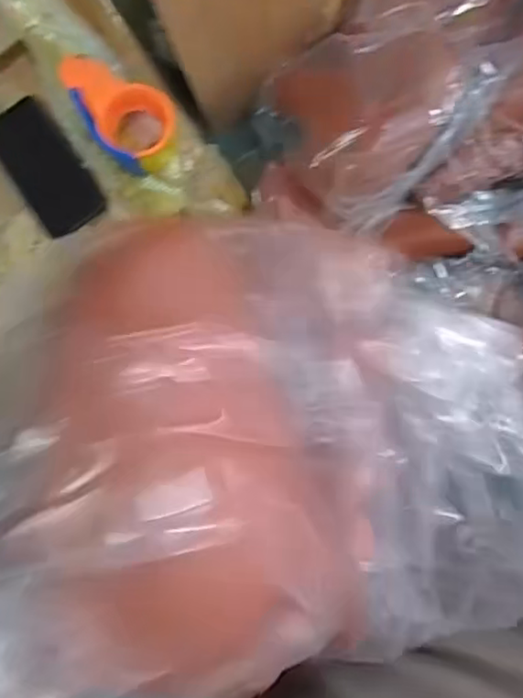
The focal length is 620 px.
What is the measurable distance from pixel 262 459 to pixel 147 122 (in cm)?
59.6

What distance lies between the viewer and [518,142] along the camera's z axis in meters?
0.606

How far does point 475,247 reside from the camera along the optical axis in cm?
66.3

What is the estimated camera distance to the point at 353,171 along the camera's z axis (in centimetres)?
58.0

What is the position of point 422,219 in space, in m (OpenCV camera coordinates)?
(0.174, -0.139, 0.658)

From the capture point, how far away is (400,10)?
68.6cm

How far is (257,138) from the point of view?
0.771 m

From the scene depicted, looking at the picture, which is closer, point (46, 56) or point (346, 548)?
point (346, 548)

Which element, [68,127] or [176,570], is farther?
[68,127]

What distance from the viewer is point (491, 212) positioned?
647 millimetres

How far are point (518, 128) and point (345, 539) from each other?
51.6cm

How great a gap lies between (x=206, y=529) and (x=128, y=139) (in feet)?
1.969

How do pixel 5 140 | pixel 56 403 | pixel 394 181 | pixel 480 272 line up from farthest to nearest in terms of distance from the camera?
pixel 5 140, pixel 480 272, pixel 394 181, pixel 56 403

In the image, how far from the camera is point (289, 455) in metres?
0.230

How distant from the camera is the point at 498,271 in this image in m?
0.650

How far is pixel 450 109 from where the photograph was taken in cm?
55.7

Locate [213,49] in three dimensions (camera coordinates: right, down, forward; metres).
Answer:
(-0.048, -0.298, 0.610)

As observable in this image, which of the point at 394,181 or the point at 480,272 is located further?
the point at 480,272

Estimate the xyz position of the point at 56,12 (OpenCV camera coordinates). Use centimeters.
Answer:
(-23.0, -37.6, 68.7)

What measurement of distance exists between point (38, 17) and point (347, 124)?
373 mm

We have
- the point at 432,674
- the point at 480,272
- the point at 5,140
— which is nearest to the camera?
the point at 432,674

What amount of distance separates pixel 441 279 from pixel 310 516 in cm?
48.9

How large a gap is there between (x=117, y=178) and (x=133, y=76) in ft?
0.391
